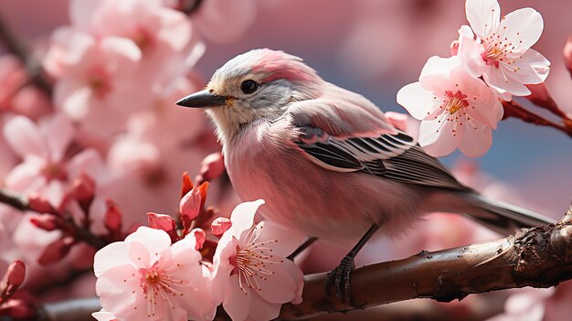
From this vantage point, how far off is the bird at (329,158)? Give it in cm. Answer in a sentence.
The distance from the camera to the bird at (329,158) is 33.3 centimeters.
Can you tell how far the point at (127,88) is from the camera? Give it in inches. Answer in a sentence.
From the viewpoint of this photo, the point at (127,88) is 14.8 inches away.
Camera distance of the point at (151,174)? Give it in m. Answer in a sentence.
The point at (151,174) is at a depth of 0.414 meters.
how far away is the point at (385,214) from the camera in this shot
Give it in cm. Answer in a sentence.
The point at (385,214) lies at roughly 34.4 centimeters from the camera.
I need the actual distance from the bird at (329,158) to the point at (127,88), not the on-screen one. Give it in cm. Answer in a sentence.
The straight-line distance between the bird at (329,158) and the point at (127,88) is 8.1 centimeters.
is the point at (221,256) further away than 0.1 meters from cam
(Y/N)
Y
